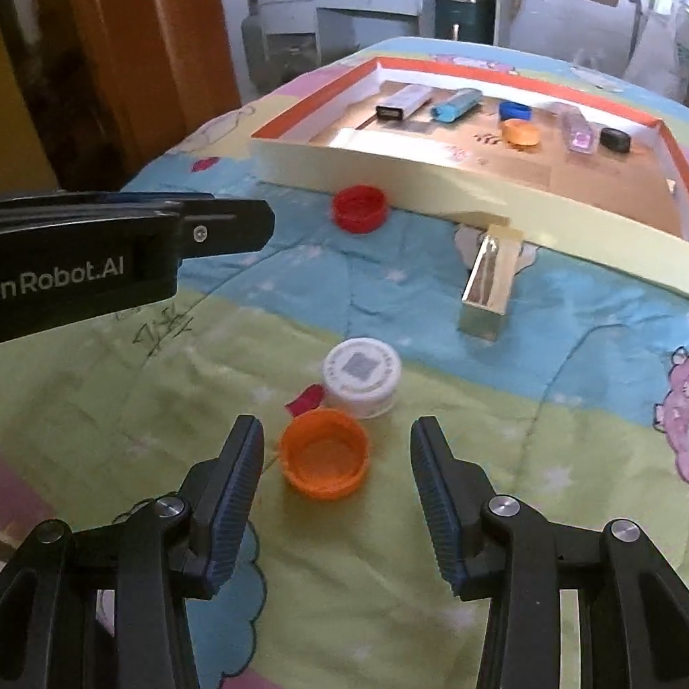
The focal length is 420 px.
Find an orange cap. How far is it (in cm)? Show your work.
Location: (325, 459)
Endpoints: (287, 426), (362, 483)
Size in pixels = sqrt((362 - 287)**2 + (483 - 426)**2) = 94 px
Real size ~ 3.1 cm
Depth = focal length * real size / size in pixels = 420 * 3.1 / 94 = 13.9 cm
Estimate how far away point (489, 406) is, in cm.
14.8
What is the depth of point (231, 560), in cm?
7.6
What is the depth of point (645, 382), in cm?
14.5
